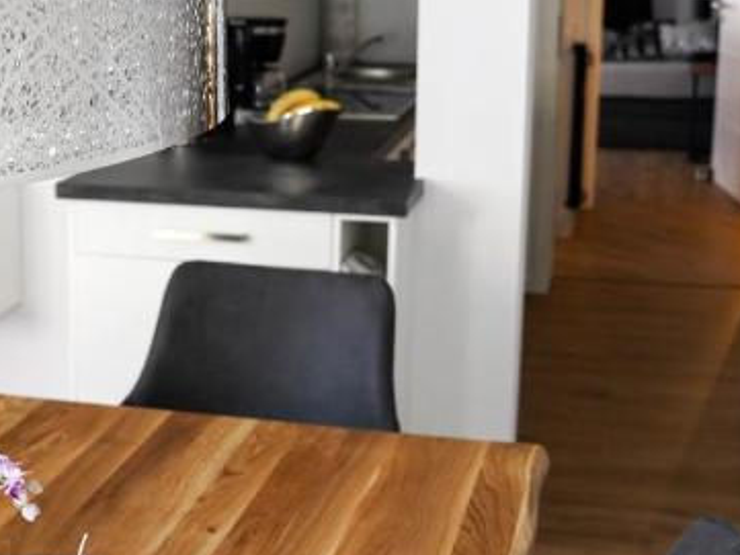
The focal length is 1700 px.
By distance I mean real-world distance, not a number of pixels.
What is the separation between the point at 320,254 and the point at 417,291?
325 mm

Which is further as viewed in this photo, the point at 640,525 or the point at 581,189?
the point at 581,189

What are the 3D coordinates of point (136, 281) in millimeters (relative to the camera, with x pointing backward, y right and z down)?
(-4219, -582, 11)

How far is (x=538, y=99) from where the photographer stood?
7.10 meters

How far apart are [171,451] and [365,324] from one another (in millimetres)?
603

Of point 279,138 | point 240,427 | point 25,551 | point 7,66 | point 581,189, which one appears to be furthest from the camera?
point 581,189

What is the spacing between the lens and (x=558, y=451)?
5.19 metres

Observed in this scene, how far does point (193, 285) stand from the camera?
3.36 metres

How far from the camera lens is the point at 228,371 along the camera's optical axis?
331 cm

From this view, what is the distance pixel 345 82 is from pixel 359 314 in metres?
3.47

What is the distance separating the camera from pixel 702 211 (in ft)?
30.3

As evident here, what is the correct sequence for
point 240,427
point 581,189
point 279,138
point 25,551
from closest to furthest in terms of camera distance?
point 25,551
point 240,427
point 279,138
point 581,189

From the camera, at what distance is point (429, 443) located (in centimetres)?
288

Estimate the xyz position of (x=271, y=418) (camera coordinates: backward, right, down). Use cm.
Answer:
(-328, -19, 27)

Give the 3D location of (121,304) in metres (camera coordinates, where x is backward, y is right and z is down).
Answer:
(-4.24, -0.62, 0.07)

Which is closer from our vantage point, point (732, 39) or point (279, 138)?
point (279, 138)

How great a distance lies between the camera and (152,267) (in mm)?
4193

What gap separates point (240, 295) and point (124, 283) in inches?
37.7

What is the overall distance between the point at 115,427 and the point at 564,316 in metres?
4.16

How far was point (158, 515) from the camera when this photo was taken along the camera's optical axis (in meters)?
2.50

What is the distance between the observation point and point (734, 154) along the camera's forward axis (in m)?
9.69

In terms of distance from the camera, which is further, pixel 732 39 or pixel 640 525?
pixel 732 39

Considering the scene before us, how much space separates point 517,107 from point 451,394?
75cm
